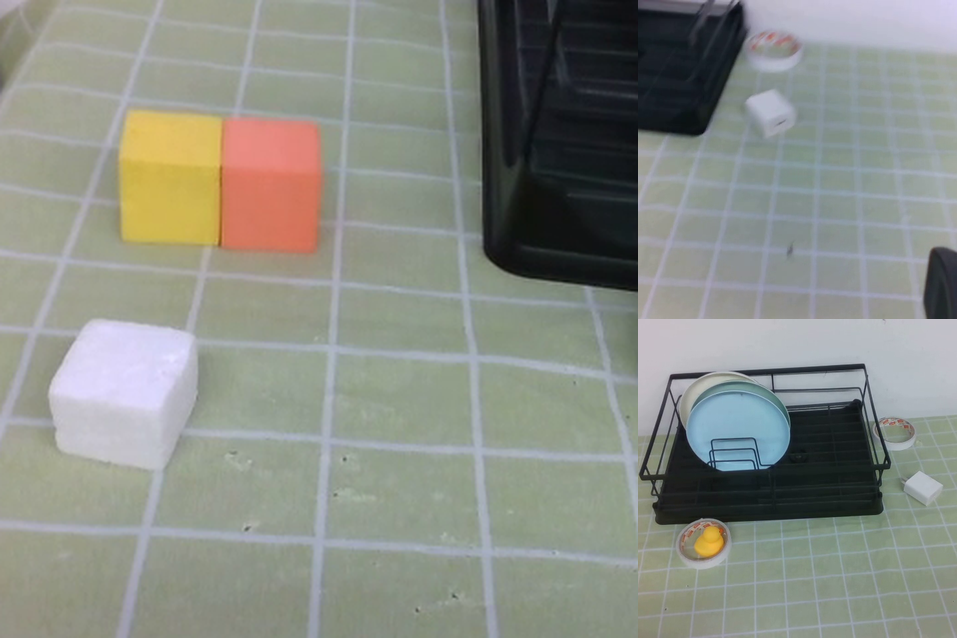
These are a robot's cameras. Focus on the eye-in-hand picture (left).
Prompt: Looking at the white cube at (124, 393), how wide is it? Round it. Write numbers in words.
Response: four centimetres

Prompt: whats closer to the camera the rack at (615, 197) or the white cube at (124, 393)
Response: the white cube

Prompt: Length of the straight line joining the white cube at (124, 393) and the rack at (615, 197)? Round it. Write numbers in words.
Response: twenty centimetres

